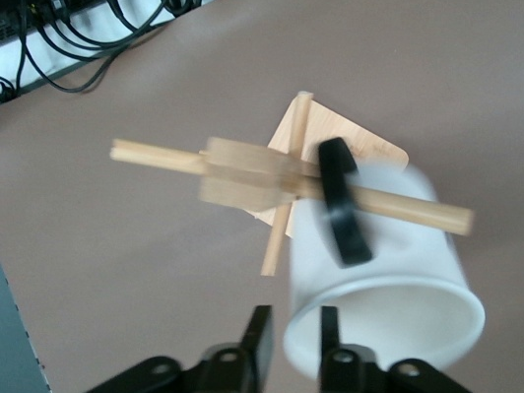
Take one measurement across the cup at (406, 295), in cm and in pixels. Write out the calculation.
Physical size: about 9.8 cm
Endpoints: (290, 287), (480, 301)
Apparent size = sqrt((480 - 290)^2 + (301 - 287)^2) = 191 px
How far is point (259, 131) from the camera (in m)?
0.488
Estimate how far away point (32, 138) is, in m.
0.519
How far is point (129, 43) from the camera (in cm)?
49.3
